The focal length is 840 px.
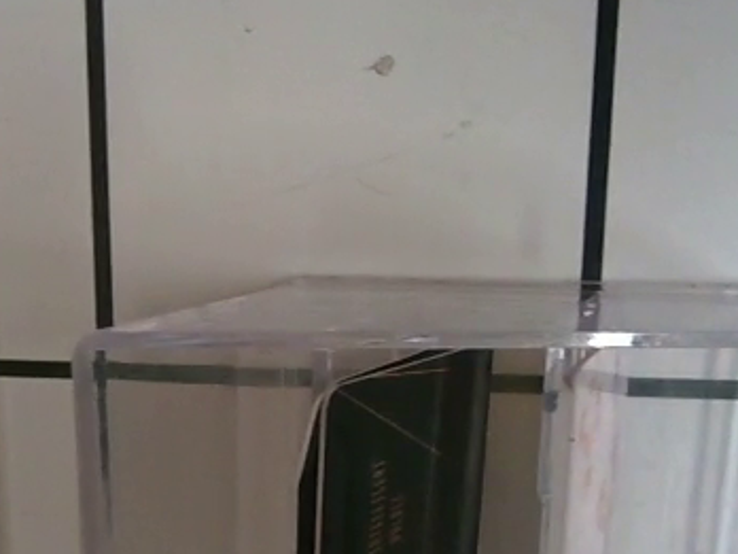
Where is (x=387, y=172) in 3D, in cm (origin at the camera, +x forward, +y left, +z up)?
(17.1, -0.3, 2.0)

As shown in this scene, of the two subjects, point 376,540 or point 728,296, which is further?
point 728,296

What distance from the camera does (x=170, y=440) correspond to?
0.583 ft

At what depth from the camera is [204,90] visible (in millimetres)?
171

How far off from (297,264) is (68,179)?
52 millimetres

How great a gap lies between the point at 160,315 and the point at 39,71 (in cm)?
5.6

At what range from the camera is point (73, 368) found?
177 millimetres

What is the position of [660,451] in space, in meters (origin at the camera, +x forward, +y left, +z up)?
(0.173, -0.058, -0.035)

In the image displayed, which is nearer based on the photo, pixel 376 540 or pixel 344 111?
pixel 376 540

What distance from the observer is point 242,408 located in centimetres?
17.6

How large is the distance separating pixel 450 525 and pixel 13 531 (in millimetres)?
102

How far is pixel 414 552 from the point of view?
13.7 centimetres

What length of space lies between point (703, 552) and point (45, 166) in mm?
158

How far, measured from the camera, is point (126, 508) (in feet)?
0.589

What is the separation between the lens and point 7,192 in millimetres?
174

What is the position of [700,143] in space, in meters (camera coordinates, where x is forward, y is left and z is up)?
(0.169, -0.062, 0.025)

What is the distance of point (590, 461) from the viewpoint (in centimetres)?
17.2

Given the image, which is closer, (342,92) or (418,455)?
(418,455)

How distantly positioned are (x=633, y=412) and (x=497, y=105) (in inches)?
2.61

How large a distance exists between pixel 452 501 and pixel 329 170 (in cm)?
6.9

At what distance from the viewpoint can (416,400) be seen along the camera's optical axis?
0.133 meters
